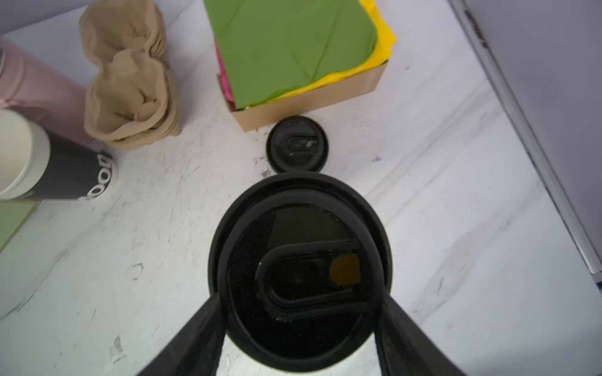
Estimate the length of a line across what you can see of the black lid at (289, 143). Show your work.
Actual size ≈ 8.4 cm
Edge pixels: (266, 144), (327, 143)
Apparent size = √((327 − 266)² + (144 − 143)²) = 61 px
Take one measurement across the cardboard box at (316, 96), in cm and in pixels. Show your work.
Actual size ≈ 20.2 cm
Edge pixels: (233, 117), (378, 81)
Apparent size = √((378 − 233)² + (117 − 81)²) = 149 px
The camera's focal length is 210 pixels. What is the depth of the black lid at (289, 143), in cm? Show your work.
Distance = focal length × actual size ÷ apparent size = 210 × 8.4 ÷ 61 = 28.9 cm
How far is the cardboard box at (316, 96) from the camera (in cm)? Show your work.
Distance = focal length × actual size ÷ apparent size = 210 × 20.2 ÷ 149 = 28.5 cm
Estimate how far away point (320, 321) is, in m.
0.092
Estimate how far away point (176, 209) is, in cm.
30.0
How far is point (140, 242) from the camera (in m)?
0.295
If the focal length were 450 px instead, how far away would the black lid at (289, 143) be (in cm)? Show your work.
Distance = focal length × actual size ÷ apparent size = 450 × 8.4 ÷ 61 = 62.0 cm
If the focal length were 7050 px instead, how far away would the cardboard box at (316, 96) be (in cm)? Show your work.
Distance = focal length × actual size ÷ apparent size = 7050 × 20.2 ÷ 149 = 955.8 cm
